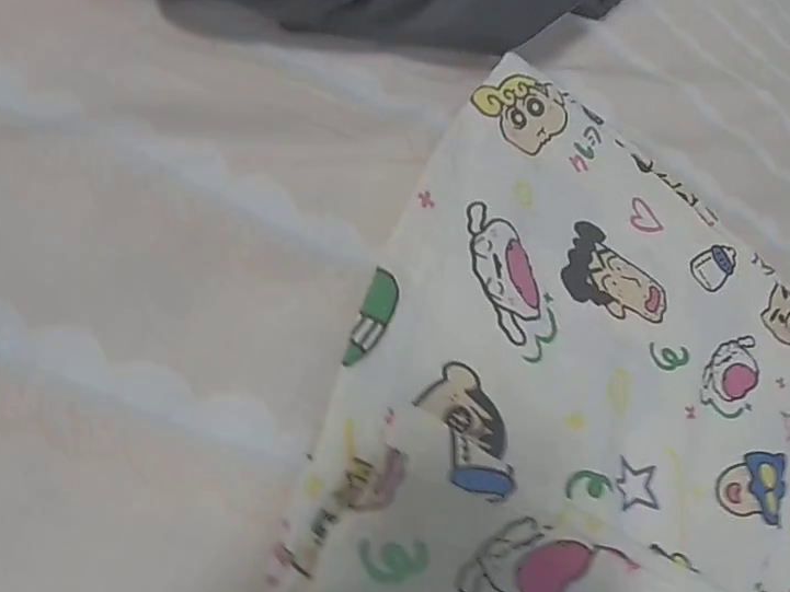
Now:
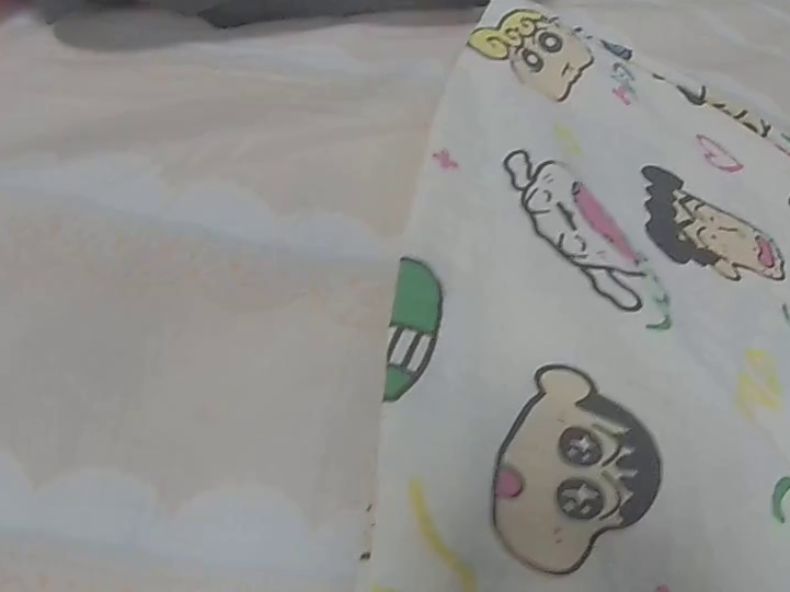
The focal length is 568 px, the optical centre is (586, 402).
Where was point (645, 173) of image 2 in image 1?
[577, 227]
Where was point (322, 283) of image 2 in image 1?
[321, 272]
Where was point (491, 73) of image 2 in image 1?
[481, 127]
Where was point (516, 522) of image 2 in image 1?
[406, 456]
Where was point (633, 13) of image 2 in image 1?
[623, 81]
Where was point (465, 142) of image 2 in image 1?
[444, 186]
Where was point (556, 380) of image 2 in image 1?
[456, 372]
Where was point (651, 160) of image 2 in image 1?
[585, 216]
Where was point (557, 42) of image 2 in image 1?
[541, 107]
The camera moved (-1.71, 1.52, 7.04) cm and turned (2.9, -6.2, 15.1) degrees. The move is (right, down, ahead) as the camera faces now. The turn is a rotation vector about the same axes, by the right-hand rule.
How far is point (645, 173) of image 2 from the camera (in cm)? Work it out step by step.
Match in image 1: (577, 227)
Lens distortion: too large to triangulate
Estimated depth ~ 19.1 cm
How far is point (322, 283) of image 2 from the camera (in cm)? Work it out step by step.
Match in image 1: (321, 272)
Lens distortion: too large to triangulate
Estimated depth ~ 12.7 cm
